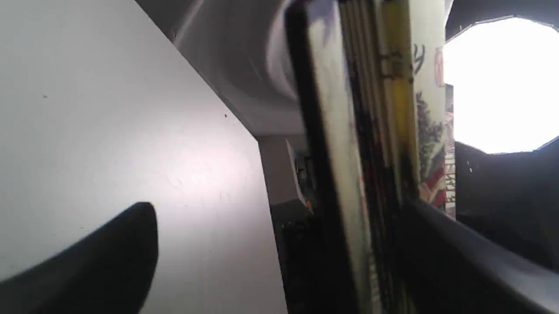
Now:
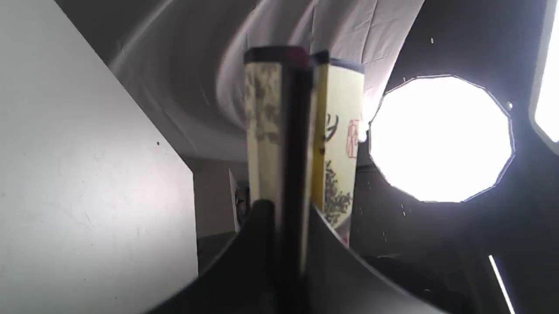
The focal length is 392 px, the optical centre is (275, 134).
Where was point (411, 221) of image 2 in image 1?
[479, 176]
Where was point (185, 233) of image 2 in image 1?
[259, 196]
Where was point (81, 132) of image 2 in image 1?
[164, 108]
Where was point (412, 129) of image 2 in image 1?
[474, 79]
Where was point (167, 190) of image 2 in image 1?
[239, 158]
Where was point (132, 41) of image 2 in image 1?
[184, 24]
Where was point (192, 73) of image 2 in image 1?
[242, 48]
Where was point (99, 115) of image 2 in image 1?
[175, 92]
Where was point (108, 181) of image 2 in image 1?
[190, 150]
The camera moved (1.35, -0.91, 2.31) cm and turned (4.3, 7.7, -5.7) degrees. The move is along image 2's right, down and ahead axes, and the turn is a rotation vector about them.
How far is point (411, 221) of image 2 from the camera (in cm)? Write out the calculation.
In image 1: (479, 176)
Lens distortion: small
With the camera's turn undone = (479, 176) rotated by (-4.3, -7.7, 5.7) degrees = (412, 219)
Parallax in y = 219 - 221 = -2 px, too small to triangulate
Depth ≈ 504.3 cm
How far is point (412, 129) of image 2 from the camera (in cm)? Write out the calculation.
In image 1: (474, 79)
Lens distortion: small
With the camera's turn undone = (474, 79) rotated by (-4.3, -7.7, 5.7) degrees = (413, 127)
Parallax in y = 127 - 129 = -2 px, too small to triangulate
Depth ≈ 253.0 cm
